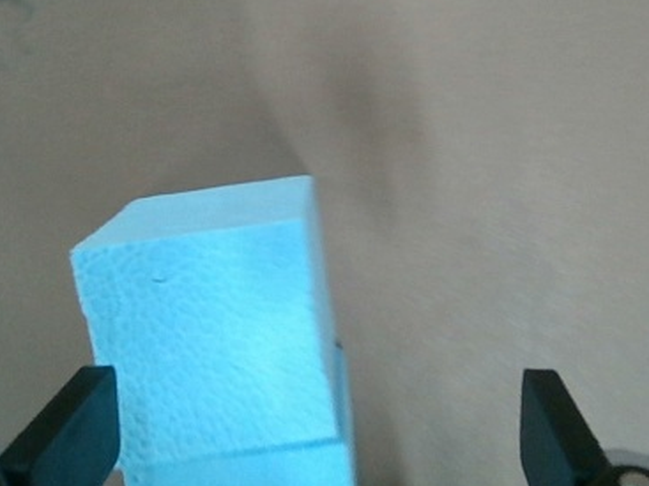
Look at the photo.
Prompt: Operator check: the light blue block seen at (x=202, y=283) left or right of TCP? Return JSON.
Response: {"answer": "left"}

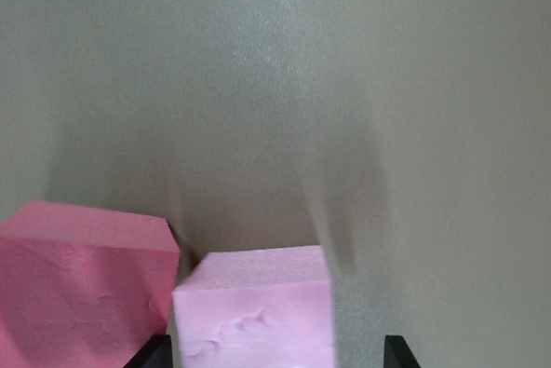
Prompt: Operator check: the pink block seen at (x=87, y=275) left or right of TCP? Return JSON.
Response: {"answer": "left"}

